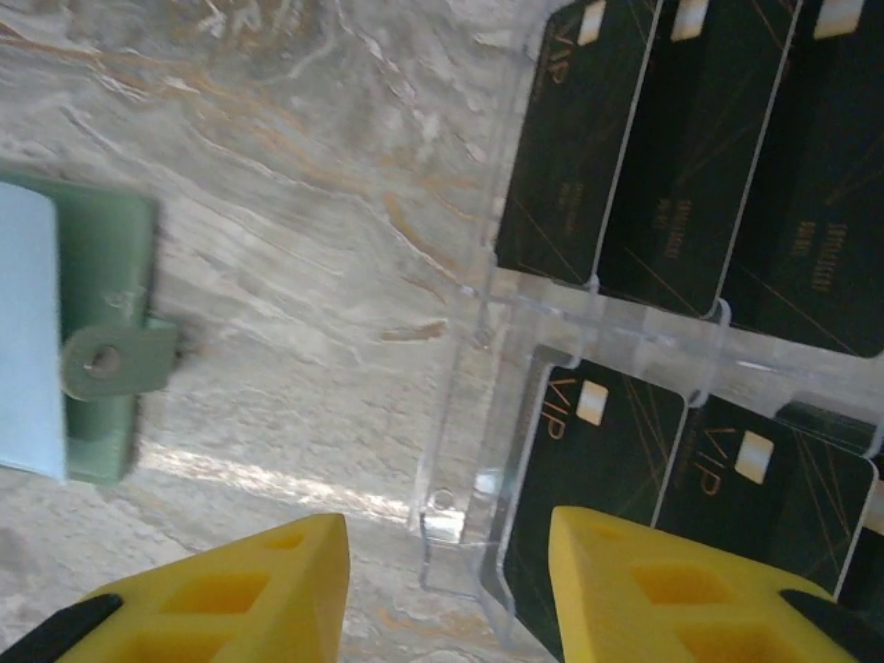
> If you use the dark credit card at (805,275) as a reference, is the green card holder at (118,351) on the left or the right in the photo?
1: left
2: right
1
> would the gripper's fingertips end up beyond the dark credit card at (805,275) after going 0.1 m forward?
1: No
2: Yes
2
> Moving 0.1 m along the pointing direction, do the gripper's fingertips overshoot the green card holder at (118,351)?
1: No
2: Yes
2
